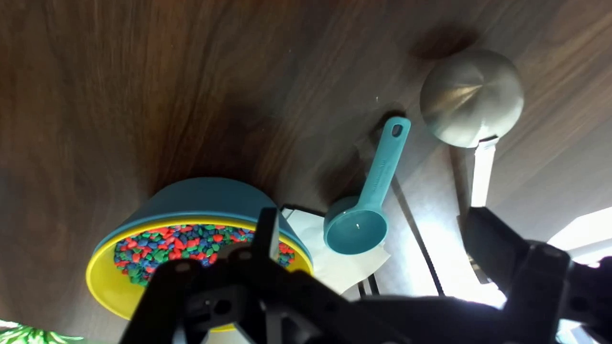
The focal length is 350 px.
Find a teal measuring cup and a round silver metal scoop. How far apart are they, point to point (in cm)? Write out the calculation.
Teal measuring cup: pixel (355, 219), depth ≈ 33.4 cm
Round silver metal scoop: pixel (472, 94), depth ≈ 21.9 cm
Offset in the image plane ≈ 10.9 cm
Depth offset = 33.4 - 21.9 = 11.5 cm
Distance = sqrt(offset in the image plane^2 + depth offset^2) = sqrt(10.9^2 + 11.5^2) = 15.8 cm
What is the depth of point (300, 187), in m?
0.328
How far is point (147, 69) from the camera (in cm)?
23.0
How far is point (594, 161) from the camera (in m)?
0.348
